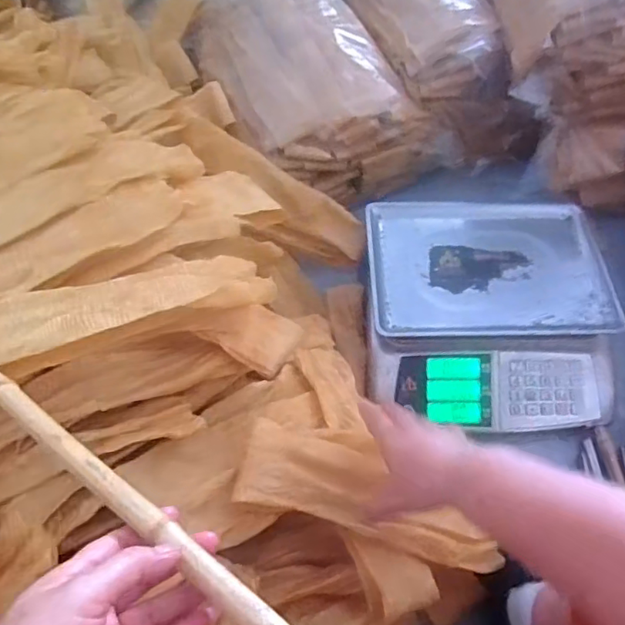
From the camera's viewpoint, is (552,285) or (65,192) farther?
(552,285)

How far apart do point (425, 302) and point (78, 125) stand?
0.49m

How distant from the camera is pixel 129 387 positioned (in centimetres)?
53.0

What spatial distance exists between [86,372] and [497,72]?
77.5 centimetres

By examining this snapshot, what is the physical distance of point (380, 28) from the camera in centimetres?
102.6

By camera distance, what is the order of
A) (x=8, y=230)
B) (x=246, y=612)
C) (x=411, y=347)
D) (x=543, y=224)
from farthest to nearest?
(x=543, y=224), (x=411, y=347), (x=8, y=230), (x=246, y=612)

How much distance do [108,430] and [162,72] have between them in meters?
0.76

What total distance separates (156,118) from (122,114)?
49 millimetres

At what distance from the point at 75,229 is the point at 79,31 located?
578 millimetres

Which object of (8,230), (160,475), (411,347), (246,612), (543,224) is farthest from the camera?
(543,224)

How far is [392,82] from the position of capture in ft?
3.04

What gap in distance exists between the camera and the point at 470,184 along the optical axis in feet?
3.58

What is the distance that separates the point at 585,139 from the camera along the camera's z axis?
0.92 metres

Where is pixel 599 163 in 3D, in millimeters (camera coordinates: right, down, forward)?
(480, -248, 941)

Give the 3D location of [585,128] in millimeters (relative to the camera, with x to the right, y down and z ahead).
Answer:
(441, -296, 913)

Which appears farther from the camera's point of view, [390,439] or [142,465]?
[142,465]

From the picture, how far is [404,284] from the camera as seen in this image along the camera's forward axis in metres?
0.79

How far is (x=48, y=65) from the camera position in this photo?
86.1 cm

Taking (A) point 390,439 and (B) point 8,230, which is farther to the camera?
(B) point 8,230

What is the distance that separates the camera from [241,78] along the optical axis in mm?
961

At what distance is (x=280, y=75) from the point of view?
0.93 meters

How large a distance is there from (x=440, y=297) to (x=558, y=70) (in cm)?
40.1

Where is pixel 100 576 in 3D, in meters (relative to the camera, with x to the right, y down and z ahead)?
(-0.102, 0.127, 0.270)
